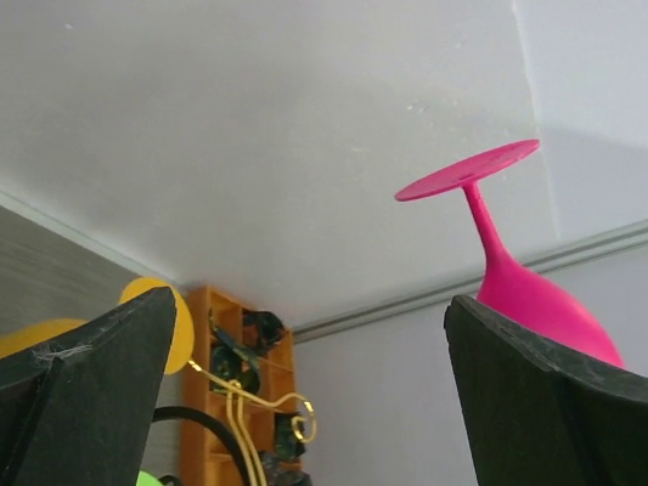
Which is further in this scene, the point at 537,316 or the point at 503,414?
the point at 537,316

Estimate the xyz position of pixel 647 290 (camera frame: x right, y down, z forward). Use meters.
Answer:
(0.508, 0.075, 0.748)

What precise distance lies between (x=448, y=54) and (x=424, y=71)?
0.090 feet

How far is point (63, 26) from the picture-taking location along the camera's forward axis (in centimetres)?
40.4

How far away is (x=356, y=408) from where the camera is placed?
0.890m

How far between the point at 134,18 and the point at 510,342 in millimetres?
424

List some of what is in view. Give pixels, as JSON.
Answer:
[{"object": "glass", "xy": [535, 306]}]

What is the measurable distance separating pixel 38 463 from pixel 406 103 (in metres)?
0.500

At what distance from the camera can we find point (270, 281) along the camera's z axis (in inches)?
32.43

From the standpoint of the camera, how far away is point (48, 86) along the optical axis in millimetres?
452

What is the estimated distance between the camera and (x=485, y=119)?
21.67 inches

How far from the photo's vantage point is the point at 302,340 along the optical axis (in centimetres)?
100.1

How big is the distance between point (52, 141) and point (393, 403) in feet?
2.237

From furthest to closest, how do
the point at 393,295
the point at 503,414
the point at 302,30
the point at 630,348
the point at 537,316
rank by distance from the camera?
the point at 393,295 → the point at 630,348 → the point at 302,30 → the point at 537,316 → the point at 503,414

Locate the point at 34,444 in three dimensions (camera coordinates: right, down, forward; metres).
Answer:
(-0.047, 0.032, 0.075)

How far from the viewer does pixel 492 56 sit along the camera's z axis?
479 mm

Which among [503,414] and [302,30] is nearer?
[503,414]

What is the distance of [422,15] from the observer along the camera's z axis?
434 mm
